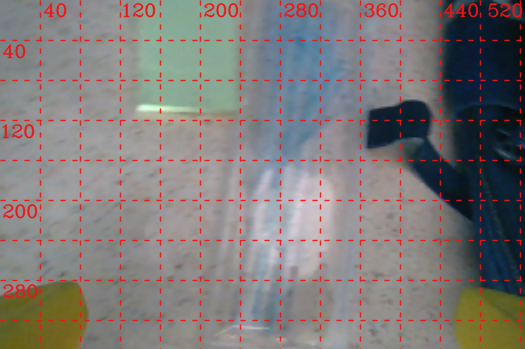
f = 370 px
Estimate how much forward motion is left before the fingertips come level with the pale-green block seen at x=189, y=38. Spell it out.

fourteen centimetres

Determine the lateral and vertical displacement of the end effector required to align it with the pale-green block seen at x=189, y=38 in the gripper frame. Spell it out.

left by four centimetres; up by five centimetres

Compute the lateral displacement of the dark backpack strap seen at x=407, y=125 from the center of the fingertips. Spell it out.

right by eight centimetres

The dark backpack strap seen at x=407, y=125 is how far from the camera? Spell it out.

twenty-two centimetres

